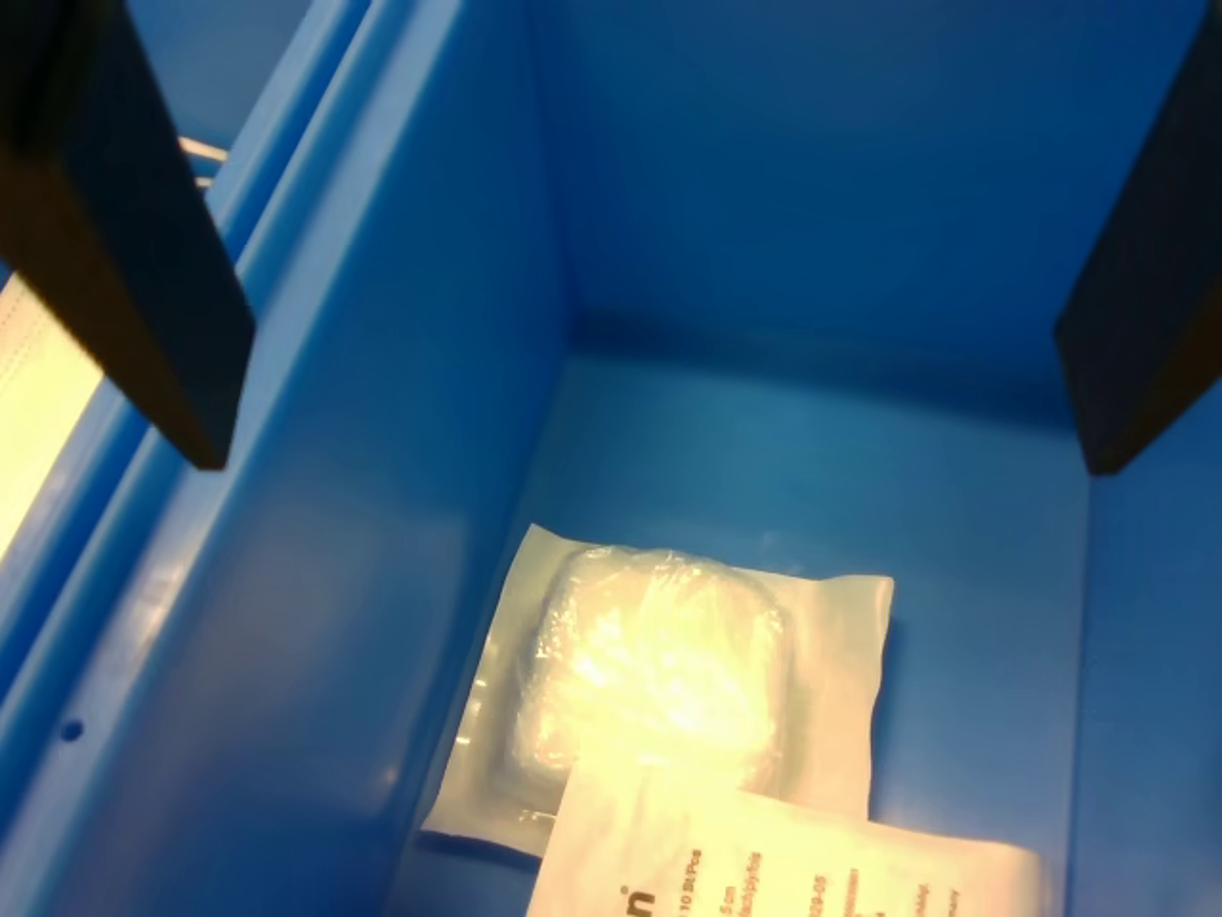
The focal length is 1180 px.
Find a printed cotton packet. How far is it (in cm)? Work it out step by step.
Pixel: (785, 870)
Opposite edges: (552, 840), (990, 840)
Apparent size = 990 − 552 = 438 px
Real size ≈ 8.8 cm
Depth = focal length × real size / apparent size = 1180 × 8.8 / 438 = 23.7 cm
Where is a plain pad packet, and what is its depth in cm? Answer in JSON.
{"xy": [659, 679], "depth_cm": 24.2}
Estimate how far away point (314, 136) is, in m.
0.186
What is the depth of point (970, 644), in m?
0.267
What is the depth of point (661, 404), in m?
0.312
